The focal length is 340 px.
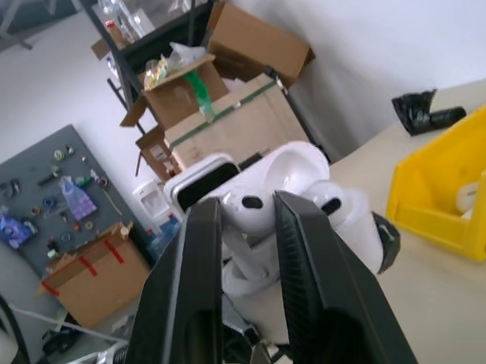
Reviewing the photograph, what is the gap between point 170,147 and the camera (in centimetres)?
98.9

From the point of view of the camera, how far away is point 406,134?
78.7 cm

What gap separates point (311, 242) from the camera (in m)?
0.071

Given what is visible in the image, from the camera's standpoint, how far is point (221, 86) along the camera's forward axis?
1027mm

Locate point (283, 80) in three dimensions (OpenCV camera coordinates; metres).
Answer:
(0.126, -0.321, 1.073)

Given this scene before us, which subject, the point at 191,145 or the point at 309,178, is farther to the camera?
the point at 191,145

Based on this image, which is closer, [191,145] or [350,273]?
[350,273]

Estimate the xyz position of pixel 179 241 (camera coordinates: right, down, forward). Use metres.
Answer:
(-0.014, 0.013, 0.073)

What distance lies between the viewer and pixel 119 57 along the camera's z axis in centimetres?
120.8

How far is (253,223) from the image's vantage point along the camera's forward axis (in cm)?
9.8

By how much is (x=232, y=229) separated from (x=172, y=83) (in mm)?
974

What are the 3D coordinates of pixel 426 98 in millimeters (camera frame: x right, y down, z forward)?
(391, -178, 737)

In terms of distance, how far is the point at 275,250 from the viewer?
0.351 ft

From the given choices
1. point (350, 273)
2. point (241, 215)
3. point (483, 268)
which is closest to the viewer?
point (350, 273)

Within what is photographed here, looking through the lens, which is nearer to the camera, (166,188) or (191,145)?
(166,188)

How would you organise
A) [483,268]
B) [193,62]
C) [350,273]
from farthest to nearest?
[193,62] → [483,268] → [350,273]

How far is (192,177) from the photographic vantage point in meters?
0.224

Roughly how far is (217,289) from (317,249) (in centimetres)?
2.2

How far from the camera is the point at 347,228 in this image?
10.8cm

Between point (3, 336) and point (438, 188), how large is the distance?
48.9cm

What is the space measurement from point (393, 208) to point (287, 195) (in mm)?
373

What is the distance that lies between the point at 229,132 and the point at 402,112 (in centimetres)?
47.2

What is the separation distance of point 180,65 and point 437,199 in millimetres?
796
